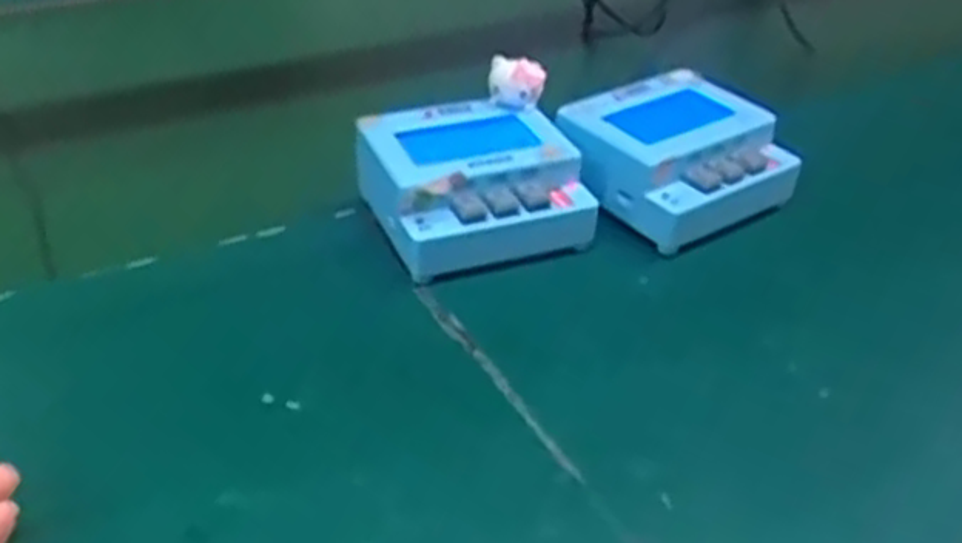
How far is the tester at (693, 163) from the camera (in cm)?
56.3
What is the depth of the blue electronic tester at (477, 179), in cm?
53.2
